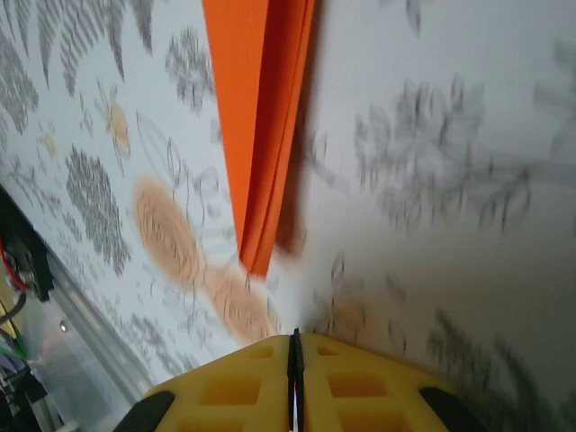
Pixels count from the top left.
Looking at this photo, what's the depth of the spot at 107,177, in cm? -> ~14.1 centimetres
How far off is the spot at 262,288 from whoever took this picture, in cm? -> ~9.8 centimetres
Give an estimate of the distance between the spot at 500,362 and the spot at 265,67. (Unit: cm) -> ~6.6 centimetres
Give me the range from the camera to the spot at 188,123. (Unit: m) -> ~0.095 metres
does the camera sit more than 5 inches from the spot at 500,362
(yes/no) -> no
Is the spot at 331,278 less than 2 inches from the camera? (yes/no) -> no
